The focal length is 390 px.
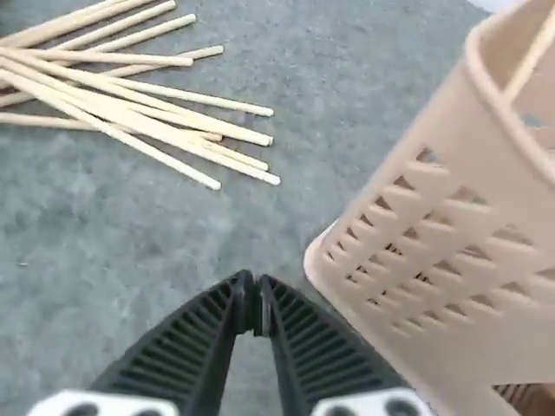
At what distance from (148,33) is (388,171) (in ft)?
0.695

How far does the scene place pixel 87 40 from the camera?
26.3 cm

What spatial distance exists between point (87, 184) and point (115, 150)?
1.02 inches

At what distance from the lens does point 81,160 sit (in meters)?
0.226

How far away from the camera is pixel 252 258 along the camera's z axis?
221 millimetres

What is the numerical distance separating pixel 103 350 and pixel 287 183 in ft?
0.441

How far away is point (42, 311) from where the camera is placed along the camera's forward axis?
19.2 centimetres

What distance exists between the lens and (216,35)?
0.282m

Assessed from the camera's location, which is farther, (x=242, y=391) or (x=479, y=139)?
(x=242, y=391)

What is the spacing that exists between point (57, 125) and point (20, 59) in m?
0.055

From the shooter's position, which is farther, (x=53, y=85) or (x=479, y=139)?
(x=53, y=85)

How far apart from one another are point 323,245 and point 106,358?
12.1 centimetres

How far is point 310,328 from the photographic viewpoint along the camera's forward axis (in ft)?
0.329

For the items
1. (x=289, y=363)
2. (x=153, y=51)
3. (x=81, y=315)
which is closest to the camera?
(x=289, y=363)

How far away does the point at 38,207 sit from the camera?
211 mm

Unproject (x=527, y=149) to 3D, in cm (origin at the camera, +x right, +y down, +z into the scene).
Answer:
(6.1, -1.4, 9.6)

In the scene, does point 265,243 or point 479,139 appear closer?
point 479,139

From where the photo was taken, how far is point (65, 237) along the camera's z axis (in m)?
0.207

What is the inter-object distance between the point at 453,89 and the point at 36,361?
20.4 centimetres

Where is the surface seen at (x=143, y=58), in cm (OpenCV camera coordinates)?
(-8.5, -9.7, 25.9)

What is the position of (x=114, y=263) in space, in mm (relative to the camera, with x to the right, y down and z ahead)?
(-83, 30, 206)

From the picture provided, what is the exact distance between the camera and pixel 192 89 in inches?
10.20

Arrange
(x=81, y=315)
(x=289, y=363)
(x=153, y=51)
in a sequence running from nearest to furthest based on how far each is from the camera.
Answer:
(x=289, y=363) → (x=81, y=315) → (x=153, y=51)
